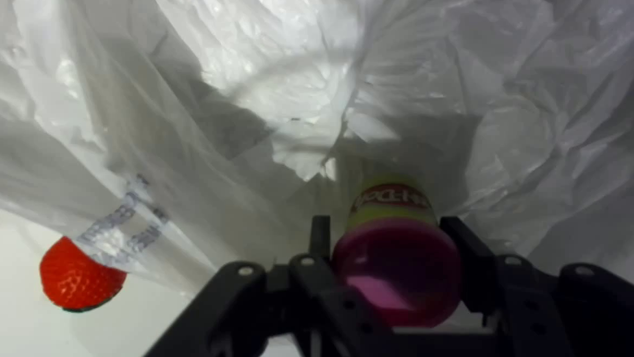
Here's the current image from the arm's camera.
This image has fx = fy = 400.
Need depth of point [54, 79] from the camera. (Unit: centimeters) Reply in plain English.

Point [54, 79] is at a depth of 12.8 centimetres.

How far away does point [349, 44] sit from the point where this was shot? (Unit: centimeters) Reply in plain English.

Seen from the camera, point [349, 44] lies at a depth of 16.0 centimetres.

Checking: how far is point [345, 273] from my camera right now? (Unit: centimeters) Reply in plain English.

The depth of point [345, 273] is 13.9 centimetres.

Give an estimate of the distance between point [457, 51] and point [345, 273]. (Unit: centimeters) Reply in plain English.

The distance from point [457, 51] to point [345, 273] is 9.8 centimetres.

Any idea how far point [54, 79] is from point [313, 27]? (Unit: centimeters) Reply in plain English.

Taking depth into account, point [54, 79] and point [313, 27] are 9.2 centimetres apart.

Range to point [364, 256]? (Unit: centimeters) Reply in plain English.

The estimated depth of point [364, 256] from the camera is 13.8 centimetres.

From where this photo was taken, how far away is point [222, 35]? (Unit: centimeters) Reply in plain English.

From the lens, point [222, 35] is about 16.7 centimetres away.

